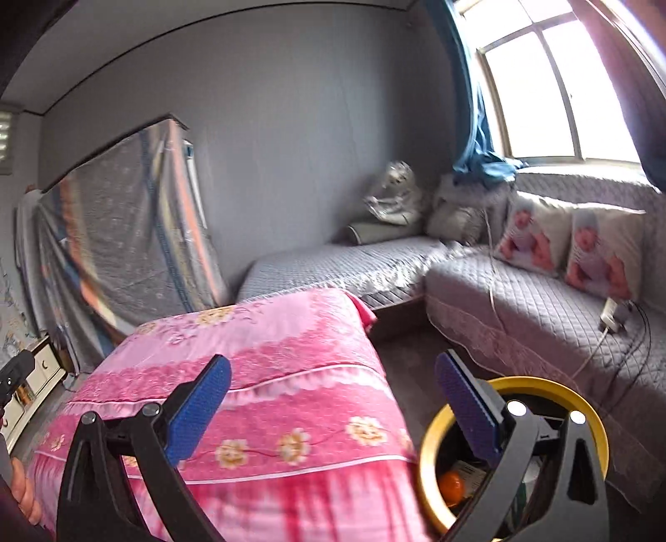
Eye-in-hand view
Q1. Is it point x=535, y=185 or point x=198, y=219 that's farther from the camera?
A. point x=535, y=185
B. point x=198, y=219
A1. B

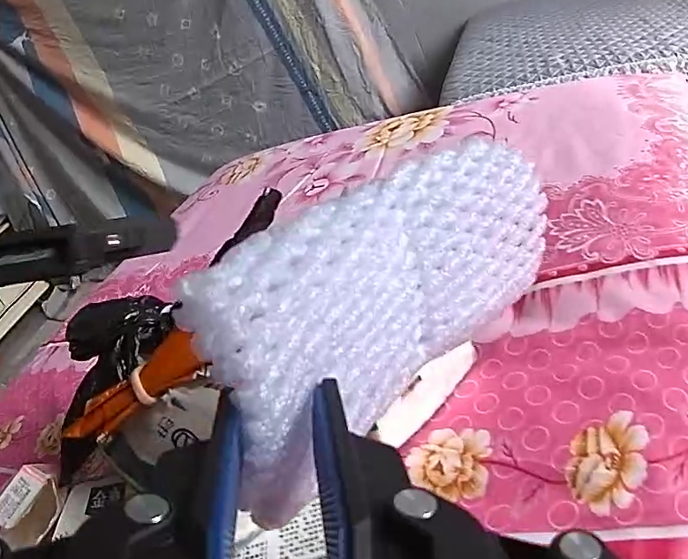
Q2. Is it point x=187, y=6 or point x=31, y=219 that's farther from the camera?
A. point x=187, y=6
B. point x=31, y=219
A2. B

